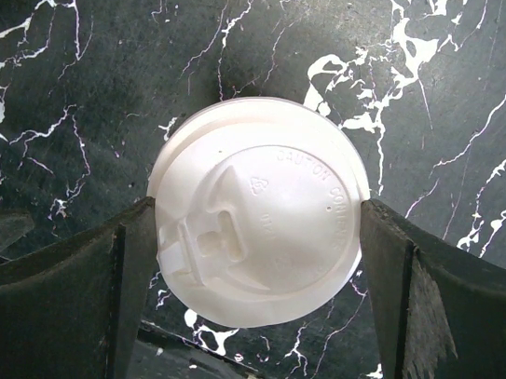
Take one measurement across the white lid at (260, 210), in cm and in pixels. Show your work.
Actual size ≈ 8.5 cm
Edge pixels: (244, 98), (278, 323)
Size in pixels = sqrt((278 - 244)^2 + (323 - 98)^2) = 228 px
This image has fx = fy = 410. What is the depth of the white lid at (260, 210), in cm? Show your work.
Depth = focal length * actual size / size in pixels = 410 * 8.5 / 228 = 15.3 cm
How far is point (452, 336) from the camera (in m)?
0.073
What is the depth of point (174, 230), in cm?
14.7
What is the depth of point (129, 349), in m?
0.117
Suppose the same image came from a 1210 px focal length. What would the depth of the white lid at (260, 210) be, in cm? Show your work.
Depth = focal length * actual size / size in pixels = 1210 * 8.5 / 228 = 45.1 cm
